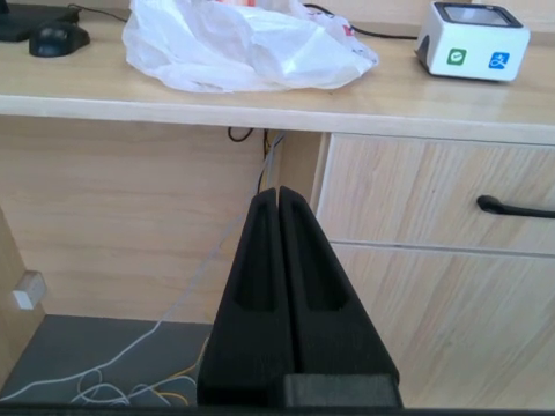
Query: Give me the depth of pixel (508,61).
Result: 44.2 cm.
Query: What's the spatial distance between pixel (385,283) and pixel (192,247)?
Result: 72.2 cm.
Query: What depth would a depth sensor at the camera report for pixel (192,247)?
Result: 110.2 cm.
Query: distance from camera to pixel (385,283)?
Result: 49.7 cm.
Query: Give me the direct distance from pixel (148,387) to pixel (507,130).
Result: 115.8 cm.
